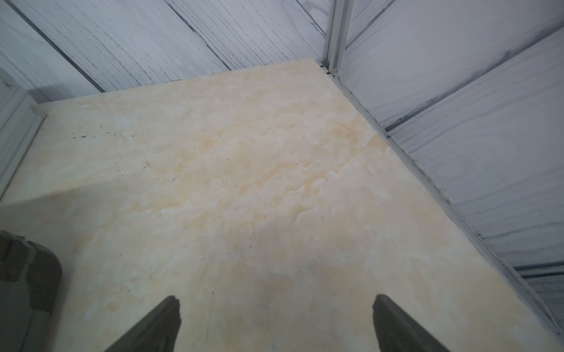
1. Range to point [261, 273] in centimetres? Tell me briefly.
I'd estimate 16.8 centimeters.
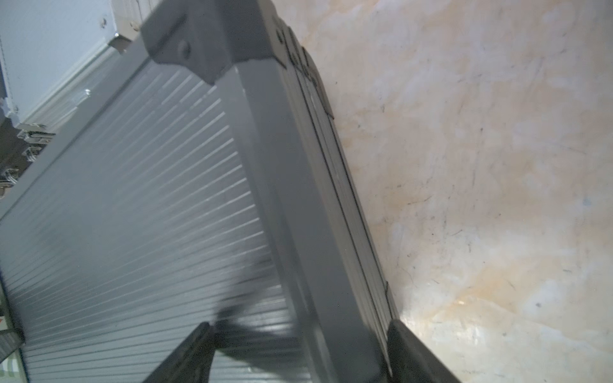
2. Range to point [484, 304] in centimetres? Tell me briefly.
I'd estimate 13.4 centimeters.
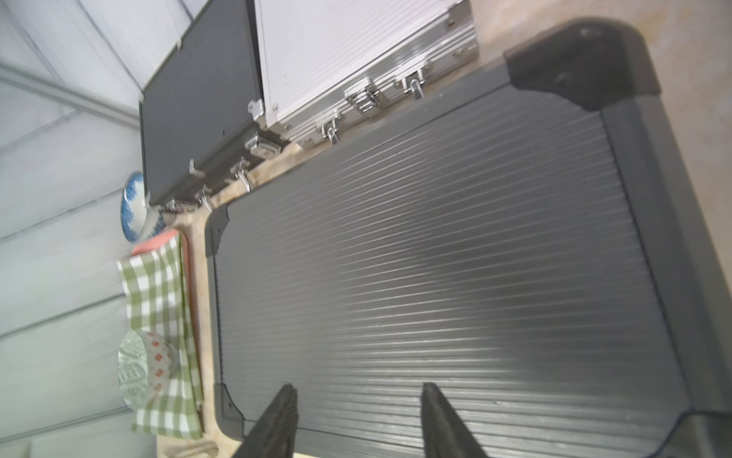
3. Range to point [360, 341] in centimetres? Tell me briefly.
I'd estimate 16.3 centimeters.
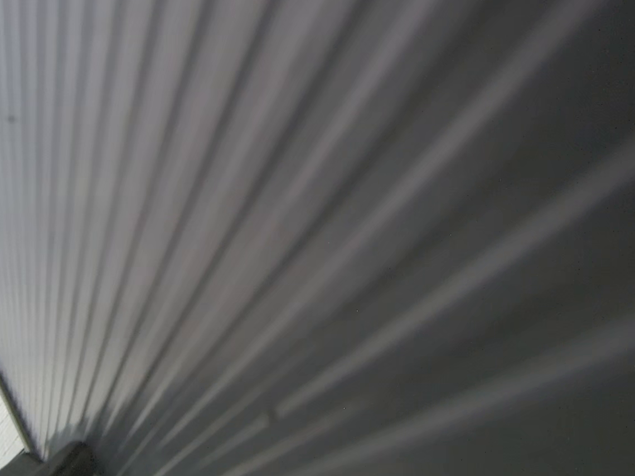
4. Range to point [612, 61] in centimetres? Tell me briefly.
I'd estimate 3.5 centimeters.
